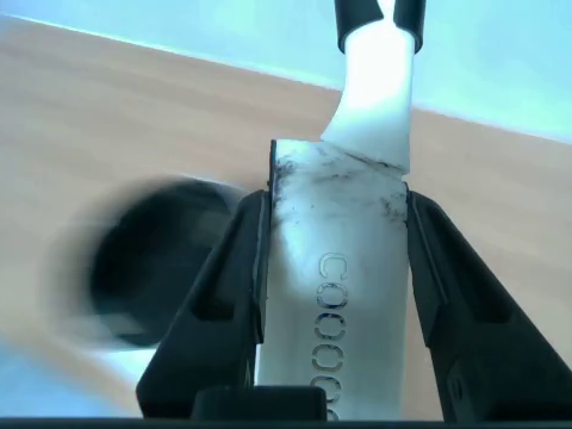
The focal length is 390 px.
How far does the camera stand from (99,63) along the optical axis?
0.941 meters

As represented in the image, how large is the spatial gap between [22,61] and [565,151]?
1.216 meters

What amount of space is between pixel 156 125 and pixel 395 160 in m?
0.684

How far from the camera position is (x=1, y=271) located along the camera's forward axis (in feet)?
1.896

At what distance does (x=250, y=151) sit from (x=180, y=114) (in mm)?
184

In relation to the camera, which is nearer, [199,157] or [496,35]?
[496,35]

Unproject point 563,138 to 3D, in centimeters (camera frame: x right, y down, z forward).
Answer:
(44.3, -12.1, 58.8)

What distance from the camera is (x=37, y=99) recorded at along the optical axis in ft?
2.860

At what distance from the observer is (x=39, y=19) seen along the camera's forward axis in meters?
1.015

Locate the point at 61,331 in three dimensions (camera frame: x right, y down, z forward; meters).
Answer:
(-0.284, 0.149, 0.503)

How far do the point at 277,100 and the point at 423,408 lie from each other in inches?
22.46

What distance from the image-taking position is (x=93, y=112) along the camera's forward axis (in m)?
0.812

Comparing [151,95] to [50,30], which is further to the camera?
[50,30]

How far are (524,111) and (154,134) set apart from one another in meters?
0.645

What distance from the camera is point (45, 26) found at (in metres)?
1.032

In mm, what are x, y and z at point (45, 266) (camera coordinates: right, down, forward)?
(-345, 75, 572)

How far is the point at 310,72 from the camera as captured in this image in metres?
0.728

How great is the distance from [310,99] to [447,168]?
0.289 m

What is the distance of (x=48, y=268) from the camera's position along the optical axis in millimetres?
570

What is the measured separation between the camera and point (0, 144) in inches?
30.73

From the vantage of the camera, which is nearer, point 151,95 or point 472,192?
point 472,192

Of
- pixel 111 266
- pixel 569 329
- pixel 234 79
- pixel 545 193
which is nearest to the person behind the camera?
pixel 111 266

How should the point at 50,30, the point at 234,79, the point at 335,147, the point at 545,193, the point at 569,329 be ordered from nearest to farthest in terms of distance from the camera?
the point at 335,147
the point at 569,329
the point at 545,193
the point at 234,79
the point at 50,30
